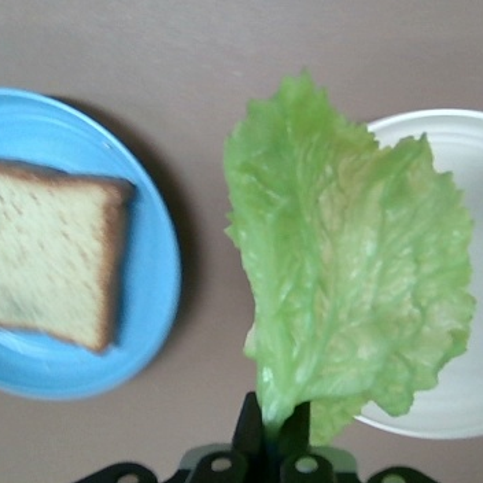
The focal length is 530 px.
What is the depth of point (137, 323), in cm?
33.4
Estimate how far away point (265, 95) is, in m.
0.31
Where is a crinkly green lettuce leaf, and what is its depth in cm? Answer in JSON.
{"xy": [346, 264], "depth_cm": 14.2}
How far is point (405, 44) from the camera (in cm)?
29.3
